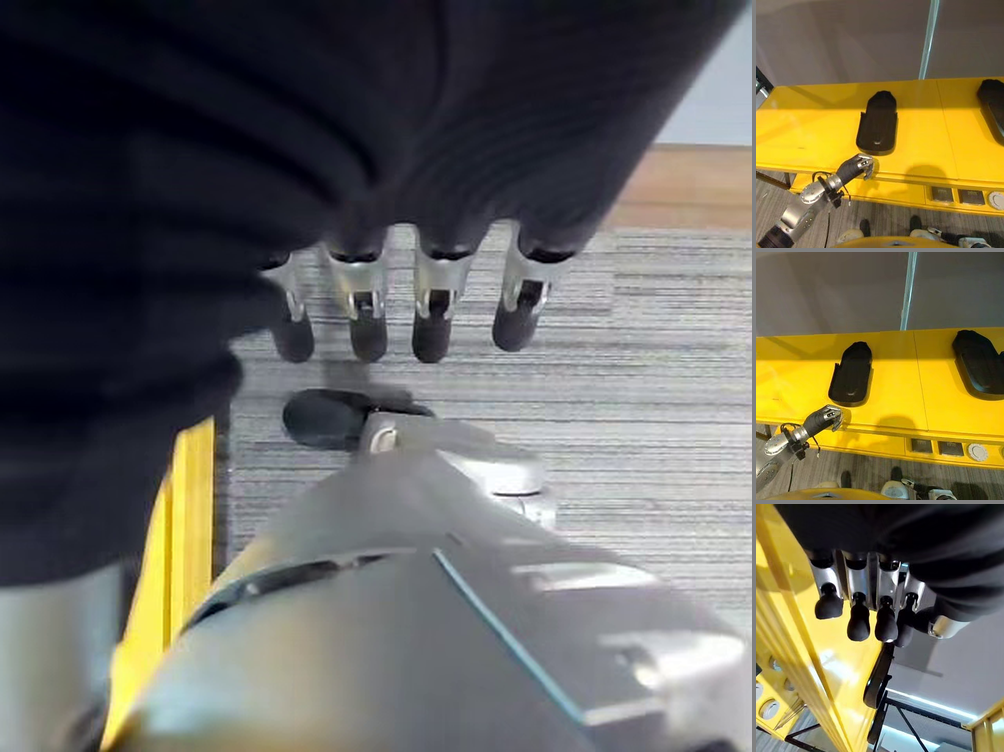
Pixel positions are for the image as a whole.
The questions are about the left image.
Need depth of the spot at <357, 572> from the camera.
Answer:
0.104 metres or so.
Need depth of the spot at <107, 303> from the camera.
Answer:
0.054 metres or so.
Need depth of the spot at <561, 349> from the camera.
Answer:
0.604 metres or so.
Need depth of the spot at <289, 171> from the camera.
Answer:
0.064 metres or so.
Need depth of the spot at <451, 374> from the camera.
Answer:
0.595 metres or so.
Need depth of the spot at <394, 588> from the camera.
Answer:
0.098 metres or so.
